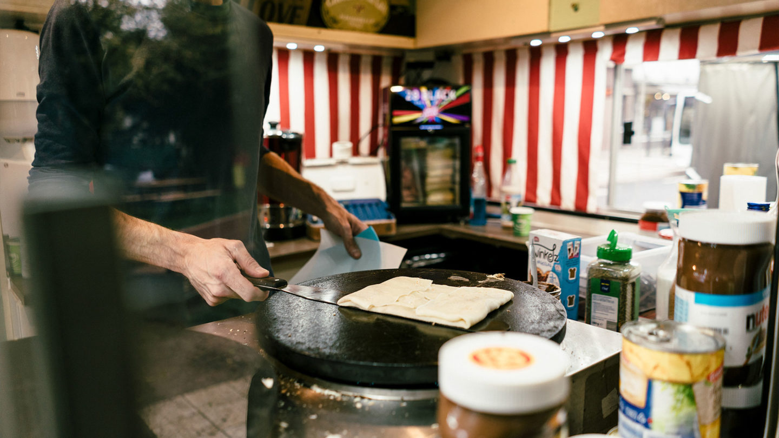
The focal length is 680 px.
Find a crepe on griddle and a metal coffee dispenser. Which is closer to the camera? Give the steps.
Crepe on griddle: at (428, 300), depth ≈ 85.1 cm
Metal coffee dispenser: at (275, 208), depth ≈ 202.9 cm
Comparison: 85.1 < 202.9
Closer: crepe on griddle
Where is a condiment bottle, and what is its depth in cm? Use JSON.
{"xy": [612, 286], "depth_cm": 100.5}
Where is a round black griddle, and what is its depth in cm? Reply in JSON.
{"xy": [387, 334], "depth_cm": 76.3}
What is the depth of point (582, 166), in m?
2.267
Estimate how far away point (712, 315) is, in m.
0.627
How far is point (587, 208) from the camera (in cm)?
226.5
